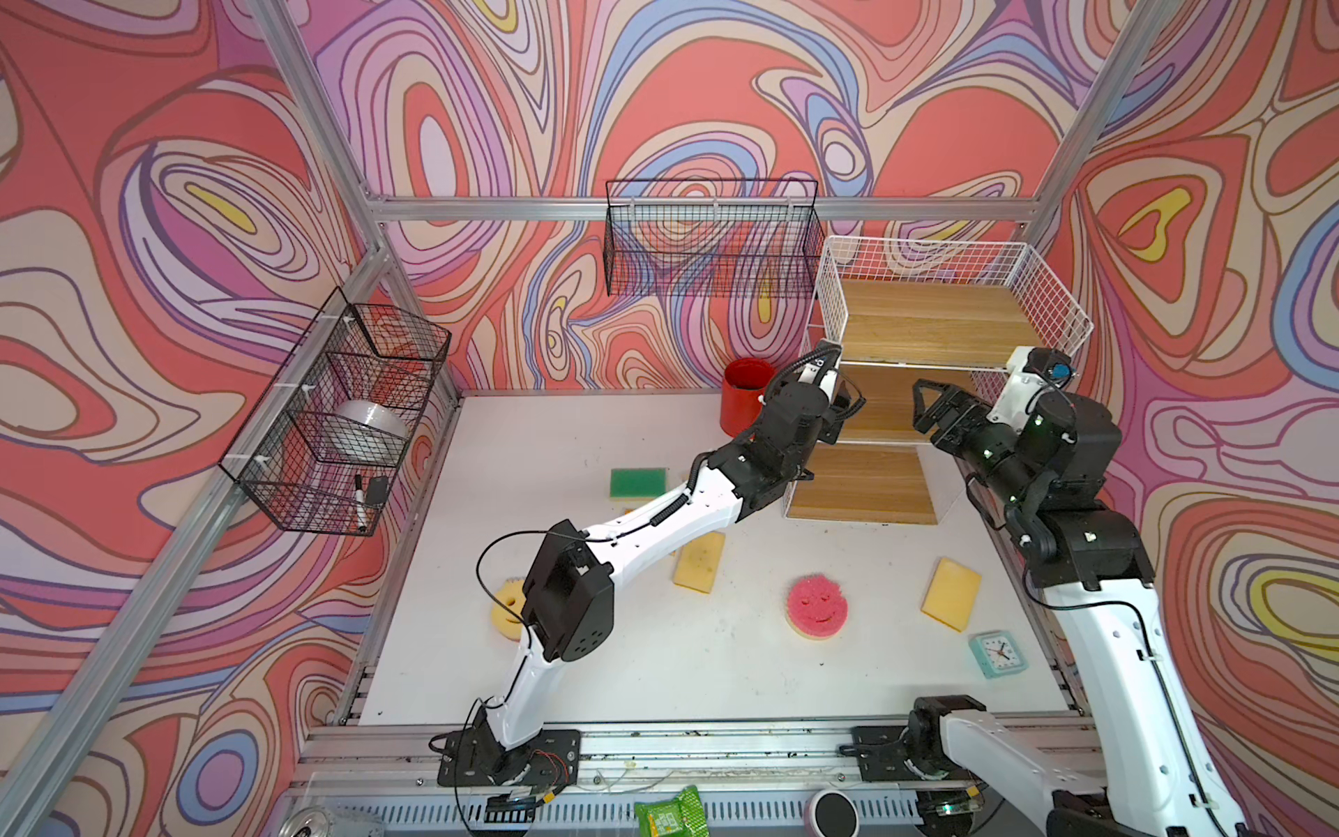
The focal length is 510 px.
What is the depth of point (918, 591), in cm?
91.3
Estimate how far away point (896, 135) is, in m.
0.867
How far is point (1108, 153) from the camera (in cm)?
81.3
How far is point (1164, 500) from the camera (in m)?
0.700
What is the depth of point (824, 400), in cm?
59.2
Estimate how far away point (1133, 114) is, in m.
0.770
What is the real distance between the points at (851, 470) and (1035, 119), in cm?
68.0
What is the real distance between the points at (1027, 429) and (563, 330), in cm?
91.6
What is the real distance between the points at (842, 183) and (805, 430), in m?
0.589
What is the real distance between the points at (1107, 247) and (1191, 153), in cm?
14.7
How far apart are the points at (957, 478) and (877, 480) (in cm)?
18.0
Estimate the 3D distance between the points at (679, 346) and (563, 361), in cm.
27.7
